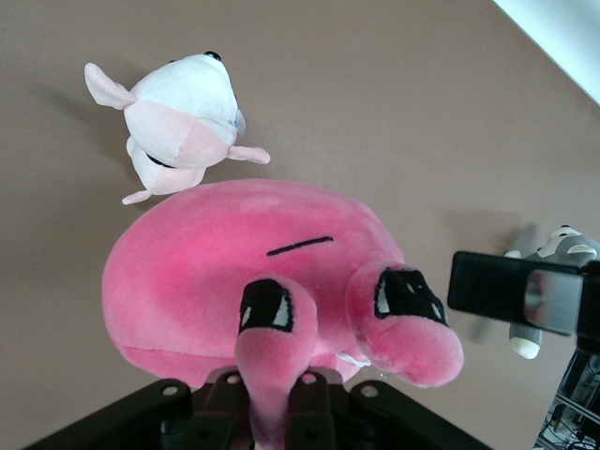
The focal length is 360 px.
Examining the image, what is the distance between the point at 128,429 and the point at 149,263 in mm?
84

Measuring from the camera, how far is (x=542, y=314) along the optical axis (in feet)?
0.622

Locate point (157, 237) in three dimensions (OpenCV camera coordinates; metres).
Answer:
(-0.069, 0.004, 0.172)

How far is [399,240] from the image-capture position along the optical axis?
2.086 ft

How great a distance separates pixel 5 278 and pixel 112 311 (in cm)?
35.6

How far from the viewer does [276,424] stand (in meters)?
0.106

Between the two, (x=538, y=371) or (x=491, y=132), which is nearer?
(x=491, y=132)

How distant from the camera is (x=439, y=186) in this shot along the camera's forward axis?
65.0cm

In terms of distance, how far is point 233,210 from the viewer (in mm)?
176

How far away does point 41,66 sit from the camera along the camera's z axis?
39.7cm

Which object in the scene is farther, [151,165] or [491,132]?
[491,132]

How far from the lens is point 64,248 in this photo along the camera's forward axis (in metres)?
0.435

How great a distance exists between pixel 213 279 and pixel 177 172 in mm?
267

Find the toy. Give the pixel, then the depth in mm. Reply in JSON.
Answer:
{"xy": [245, 272], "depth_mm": 166}

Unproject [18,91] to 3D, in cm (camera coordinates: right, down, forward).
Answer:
(-31.0, -15.0, 39.2)

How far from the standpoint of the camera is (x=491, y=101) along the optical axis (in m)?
0.663

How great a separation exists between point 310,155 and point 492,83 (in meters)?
0.385

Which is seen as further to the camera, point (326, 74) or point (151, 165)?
point (326, 74)
